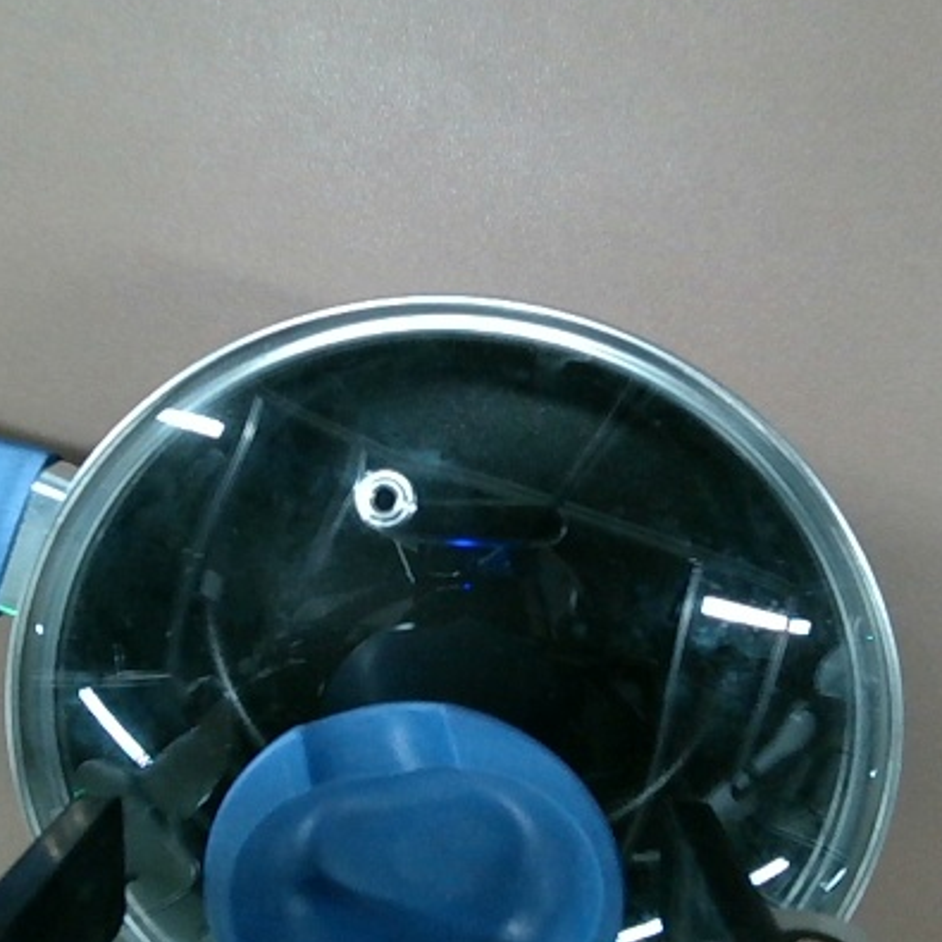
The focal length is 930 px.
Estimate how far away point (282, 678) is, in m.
0.17
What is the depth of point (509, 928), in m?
0.14
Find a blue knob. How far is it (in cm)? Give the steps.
Pixel: (411, 864)
Edges: (206, 865), (621, 865)
Apparent size = 621 - 206 = 415 px
Actual size ≈ 6.3 cm
Distance from the camera = focal length * actual size / apparent size = 930 * 6.3 / 415 = 14.1 cm
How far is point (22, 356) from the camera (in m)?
0.26
